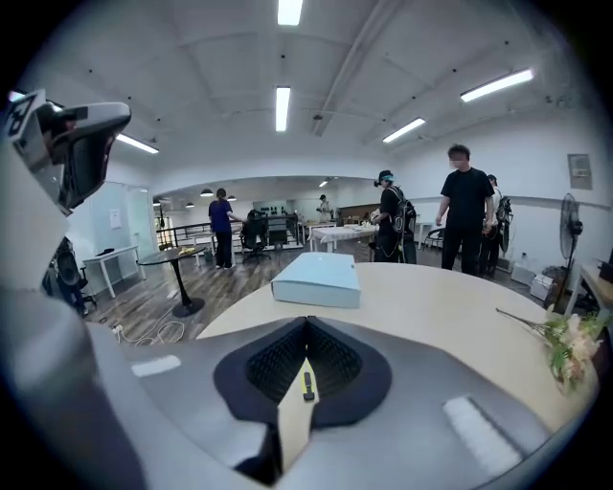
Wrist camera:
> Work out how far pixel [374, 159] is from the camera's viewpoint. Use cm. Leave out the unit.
428.4
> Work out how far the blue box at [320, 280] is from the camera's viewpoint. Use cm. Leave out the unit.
37.4
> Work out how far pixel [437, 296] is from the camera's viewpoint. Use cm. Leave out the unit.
34.3
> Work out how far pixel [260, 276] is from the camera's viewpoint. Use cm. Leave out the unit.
250.1
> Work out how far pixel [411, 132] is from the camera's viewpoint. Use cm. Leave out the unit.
292.7
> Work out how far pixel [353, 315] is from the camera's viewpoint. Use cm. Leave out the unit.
32.3
